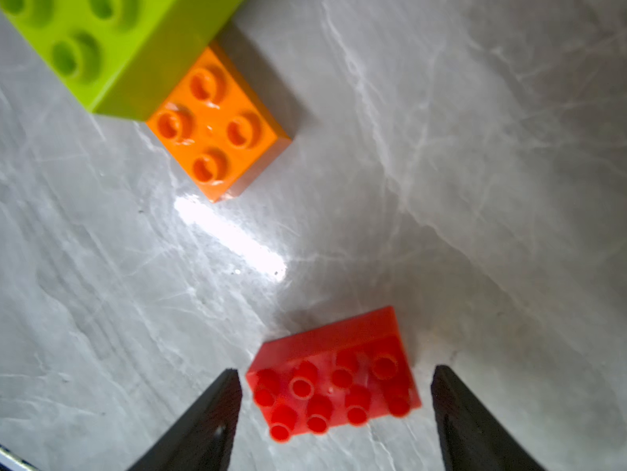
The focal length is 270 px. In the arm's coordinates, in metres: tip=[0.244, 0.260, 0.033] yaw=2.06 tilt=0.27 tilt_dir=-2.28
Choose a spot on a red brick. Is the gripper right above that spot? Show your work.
Red brick: pixel (332, 386)
Where the gripper would land: (332, 380)
Error right in the image ~ 0.000 m
Error up in the image ~ -0.002 m
Image right, in the arm's axes = (cos(yaw), sin(yaw)) = (cos(2.06), sin(2.06)) = (-0.470, 0.883)
Image up, in the arm's axes = (-sin(yaw), cos(yaw)) = (-0.883, -0.470)
Move = error right * image right + error up * image up = 0.000 * (-0.470, 0.883) + (-0.002) * (-0.883, -0.470) = (0.002, 0.001) m
New position = tip + move = (0.244, 0.260) + (0.002, 0.001) = (0.246, 0.261) m
Distance to move = sqrt(0.002**2 + 0.001**2) = 0.002 m
Lined up (within 0.02 m)? 0.002 < 0.02, so yes
